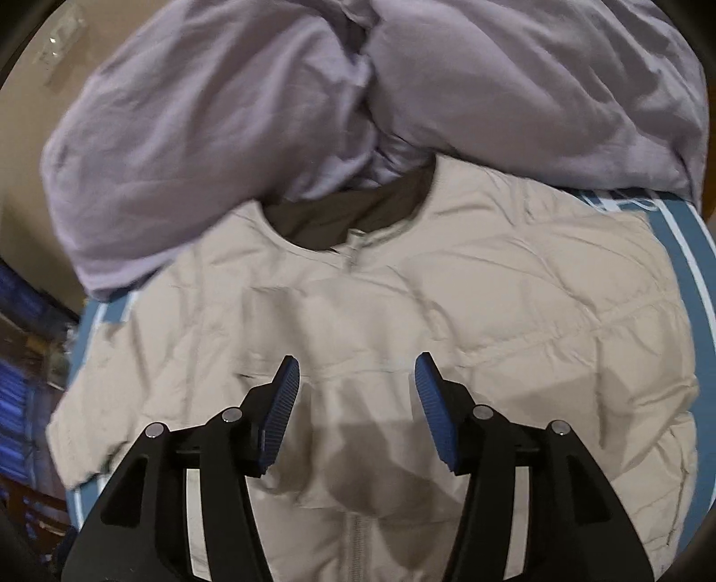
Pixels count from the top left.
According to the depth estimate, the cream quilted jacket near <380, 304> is 6.9 inches from the camera.
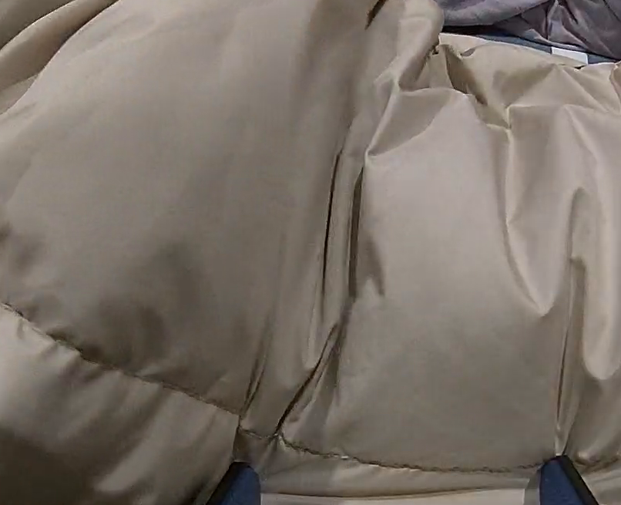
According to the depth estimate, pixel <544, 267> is 3.6 inches from the camera.
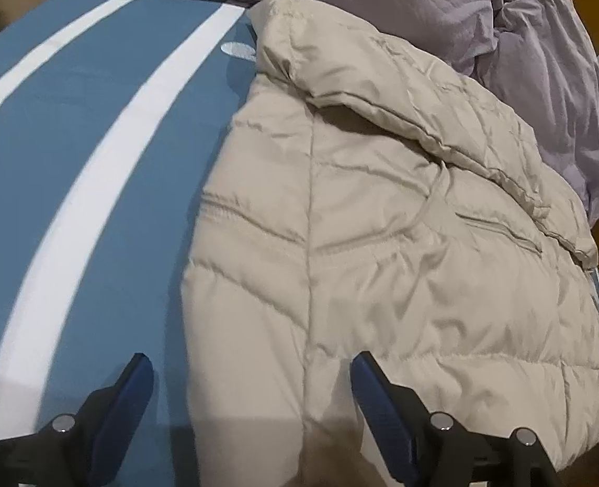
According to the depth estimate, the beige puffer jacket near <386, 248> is 5.9 inches from the camera.
